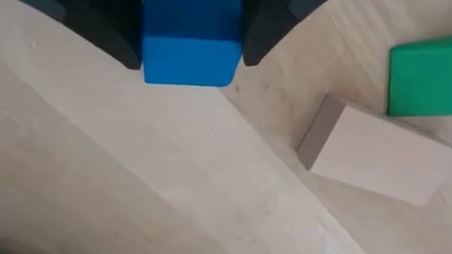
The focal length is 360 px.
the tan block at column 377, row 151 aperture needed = 3.0 centimeters.
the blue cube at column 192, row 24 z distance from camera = 10.0 centimeters.
